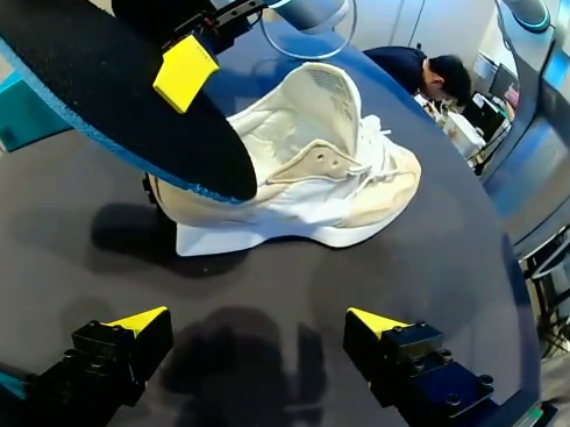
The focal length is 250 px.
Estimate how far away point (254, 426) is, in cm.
14.7
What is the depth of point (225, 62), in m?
0.466
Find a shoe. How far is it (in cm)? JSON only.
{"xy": [320, 172], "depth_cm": 16.7}
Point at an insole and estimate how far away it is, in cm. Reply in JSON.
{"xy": [87, 75], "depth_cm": 5.7}
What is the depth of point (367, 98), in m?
0.420
